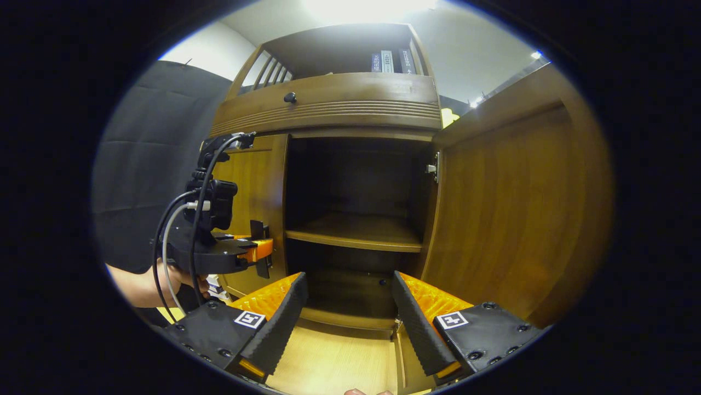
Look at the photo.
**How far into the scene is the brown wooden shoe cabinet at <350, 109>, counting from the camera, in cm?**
27.8 centimeters, roughly.

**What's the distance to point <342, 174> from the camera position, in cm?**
Approximately 66.7 centimeters.

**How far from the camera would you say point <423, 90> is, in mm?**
I'd say 250 millimeters.

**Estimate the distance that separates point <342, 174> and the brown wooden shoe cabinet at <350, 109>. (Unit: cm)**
The distance is about 39.7 centimeters.

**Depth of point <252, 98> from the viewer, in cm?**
30.7 centimeters or so.

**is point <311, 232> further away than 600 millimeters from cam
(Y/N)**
N.

